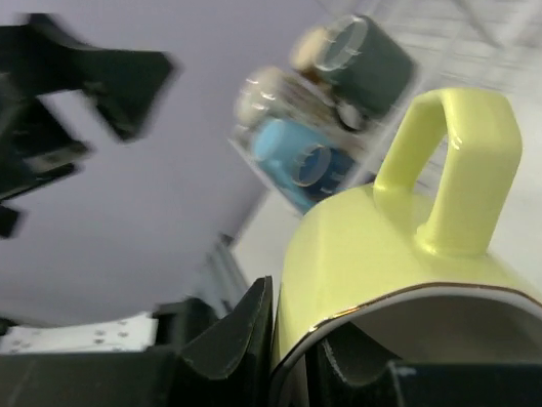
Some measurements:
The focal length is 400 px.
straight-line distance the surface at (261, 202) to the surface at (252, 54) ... 10 inches
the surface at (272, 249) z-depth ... 25 inches
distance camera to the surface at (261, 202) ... 28 inches
